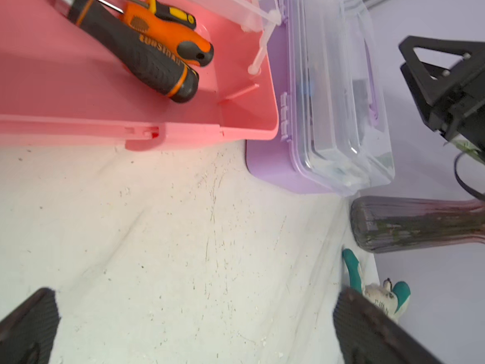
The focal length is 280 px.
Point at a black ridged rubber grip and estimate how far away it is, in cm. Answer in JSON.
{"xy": [152, 62], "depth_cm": 23.9}
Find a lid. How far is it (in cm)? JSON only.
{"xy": [340, 145], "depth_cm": 28.3}
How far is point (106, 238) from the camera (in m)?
0.211
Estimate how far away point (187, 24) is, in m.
0.300
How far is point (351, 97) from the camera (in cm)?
31.2
